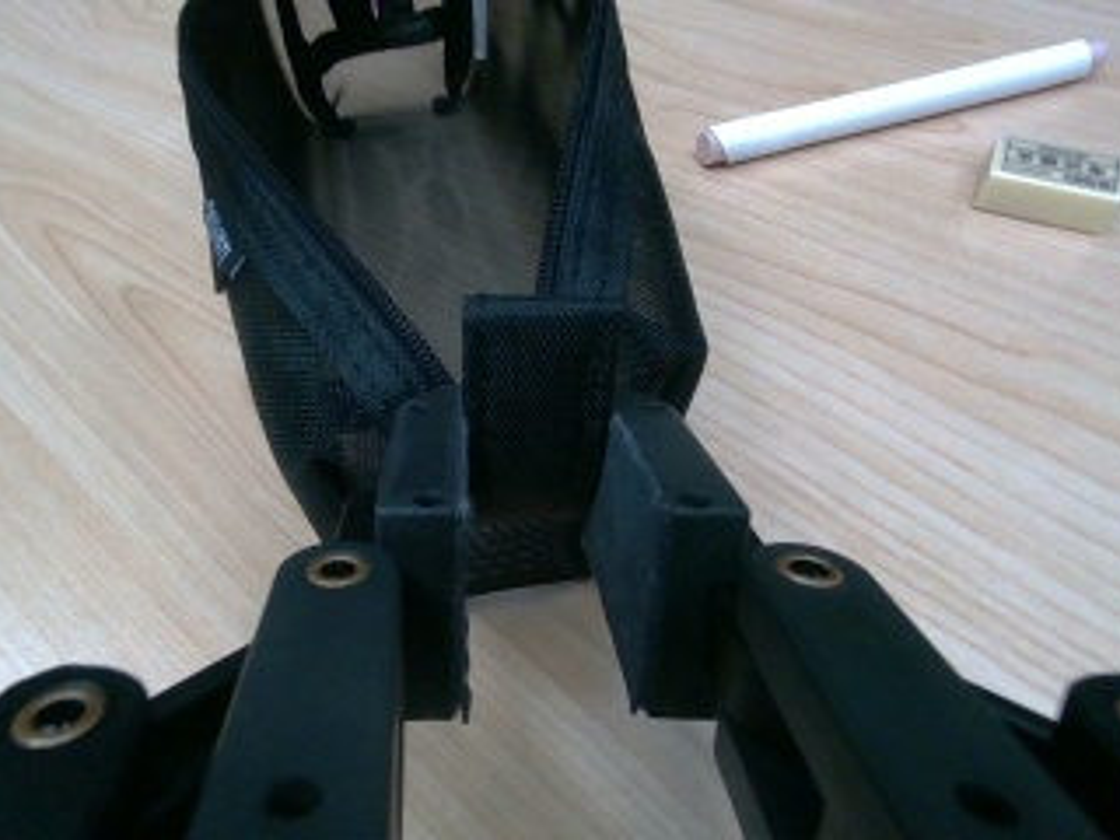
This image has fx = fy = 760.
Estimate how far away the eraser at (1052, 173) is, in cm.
22.7
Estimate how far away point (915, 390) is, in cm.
18.1
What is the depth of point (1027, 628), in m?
0.143
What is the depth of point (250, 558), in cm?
16.5
